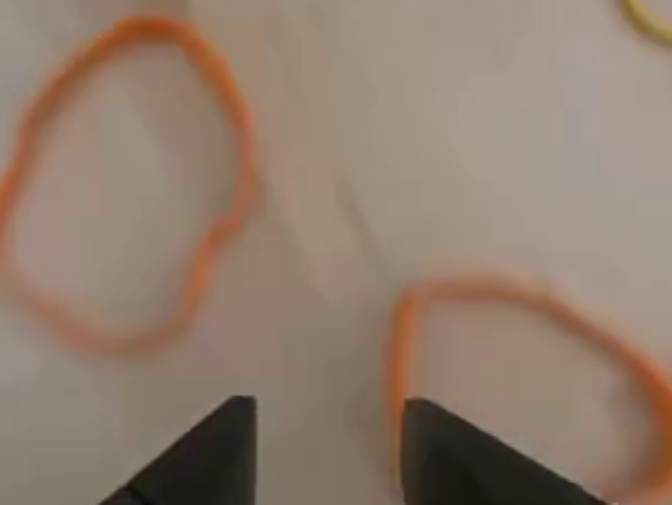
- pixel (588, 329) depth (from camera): 15.7 cm
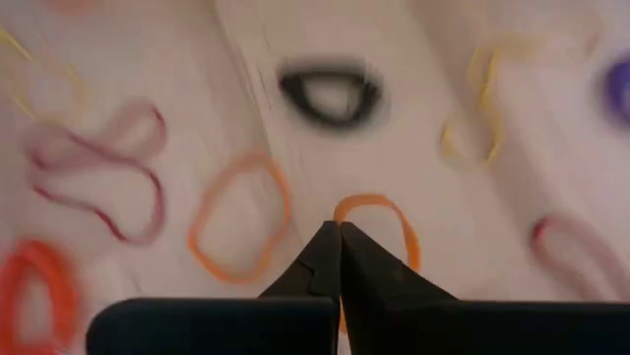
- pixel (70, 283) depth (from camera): 15.6 cm
